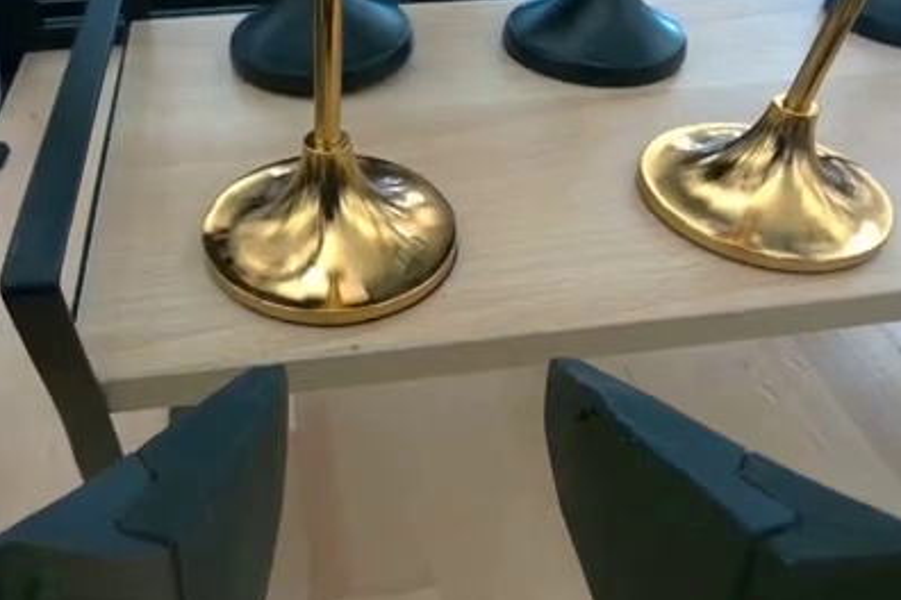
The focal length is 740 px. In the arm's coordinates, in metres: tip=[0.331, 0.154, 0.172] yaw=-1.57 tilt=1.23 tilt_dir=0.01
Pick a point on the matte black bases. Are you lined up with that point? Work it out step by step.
Matte black bases: pixel (278, 46)
Going straight down, the gripper lands at: (416, 544)
Error right in the image: about -0.040 m
Error up in the image: about 0.191 m
Image right, in the arm's axes = (cos(yaw), sin(yaw)) = (cos(-1.57), sin(-1.57)) = (0.001, -1.000)
Image up, in the arm's axes = (-sin(yaw), cos(yaw)) = (1.000, 0.001)
Move = error right * image right + error up * image up = -0.040 * (0.001, -1.000) + 0.191 * (1.000, 0.001) = (0.191, 0.040) m
Target = tip + move = (0.331, 0.154) + (0.191, 0.040) = (0.522, 0.194) m
Length of the move = sqrt(0.191^2 + 0.040^2) = 0.195 m
Lined up (within 0.02 m)? 0.195 >= 0.02, so no
